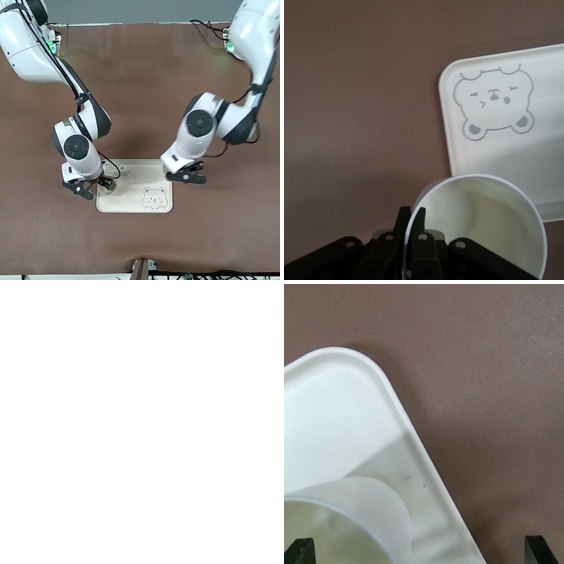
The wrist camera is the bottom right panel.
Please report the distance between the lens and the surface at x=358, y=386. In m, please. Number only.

0.202

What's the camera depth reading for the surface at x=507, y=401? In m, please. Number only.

0.197

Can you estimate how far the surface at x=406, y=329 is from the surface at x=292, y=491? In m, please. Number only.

0.115

